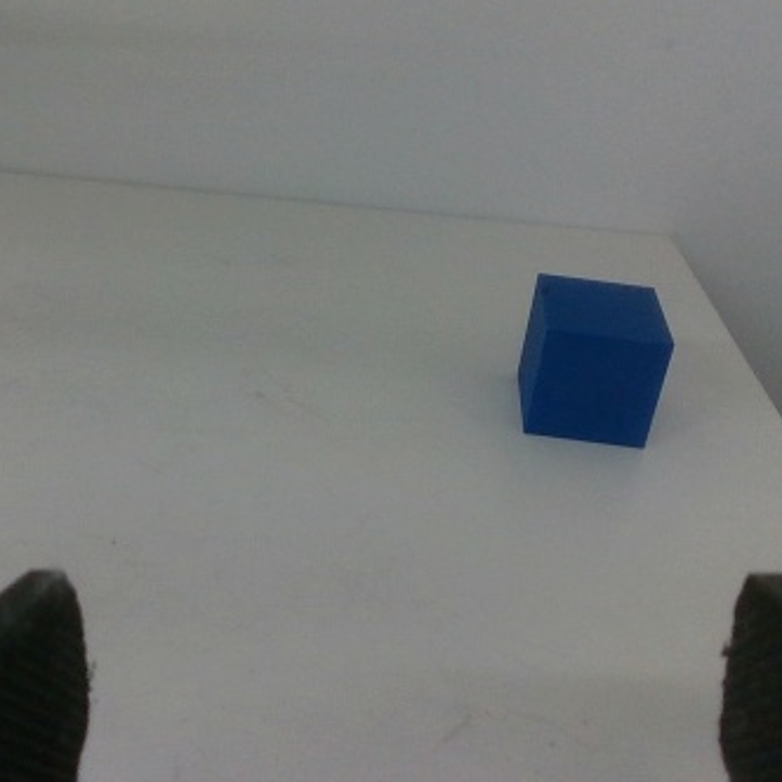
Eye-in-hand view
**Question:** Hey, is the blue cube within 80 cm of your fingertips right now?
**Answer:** Yes

